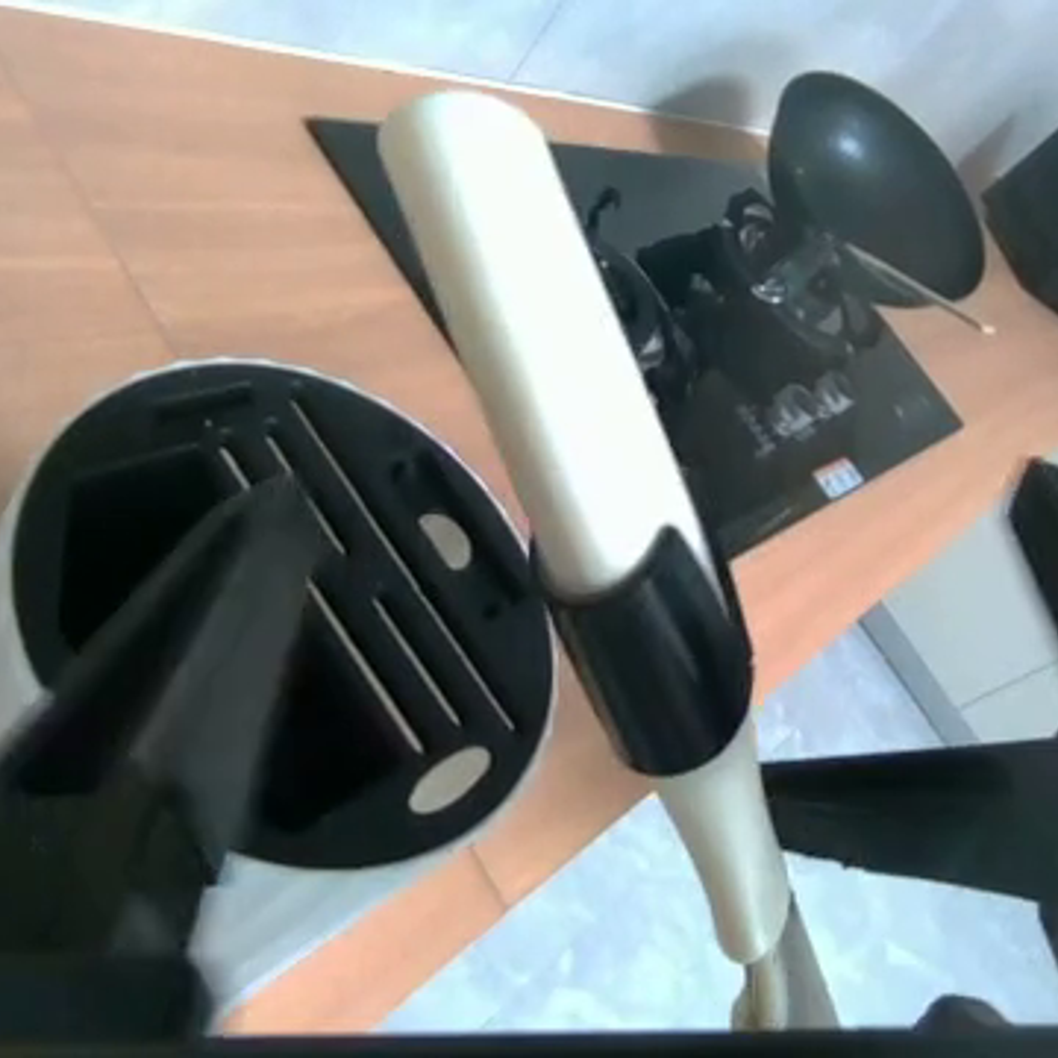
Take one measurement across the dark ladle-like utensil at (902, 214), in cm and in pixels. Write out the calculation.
Actual size ≈ 28.8 cm
Edges: (780, 106), (978, 281)
Apparent size = √((978 - 780)² + (281 - 106)²) = 264 px
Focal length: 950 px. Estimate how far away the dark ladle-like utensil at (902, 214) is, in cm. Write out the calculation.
Depth = focal length · actual size / apparent size = 950 · 28.8 / 264 = 103.6 cm
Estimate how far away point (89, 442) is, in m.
0.208
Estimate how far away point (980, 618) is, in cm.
190.0
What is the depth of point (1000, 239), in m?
1.587
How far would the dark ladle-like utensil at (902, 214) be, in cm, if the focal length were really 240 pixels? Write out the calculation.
Depth = focal length · actual size / apparent size = 240 · 28.8 / 264 = 26.2 cm
